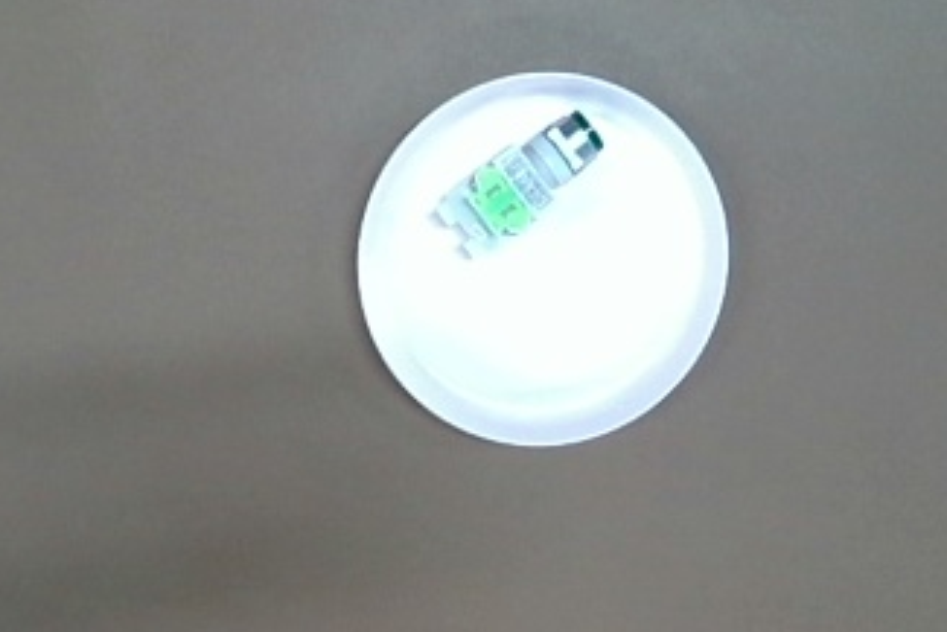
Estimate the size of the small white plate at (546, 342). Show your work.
Physical span ≈ 18.3 cm
Edge pixels: (543, 74), (543, 444)
Span in pixels = 444 - 74 = 370 px
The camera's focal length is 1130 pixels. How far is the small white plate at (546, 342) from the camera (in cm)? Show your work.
Depth = focal length · physical span / span in pixels = 1130 · 18.3 / 370 = 55.9 cm
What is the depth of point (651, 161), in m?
0.554
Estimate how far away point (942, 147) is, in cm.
56.2
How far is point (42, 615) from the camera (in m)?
0.616
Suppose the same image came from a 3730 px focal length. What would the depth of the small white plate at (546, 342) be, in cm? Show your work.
Depth = focal length · physical span / span in pixels = 3730 · 18.3 / 370 = 184.5 cm
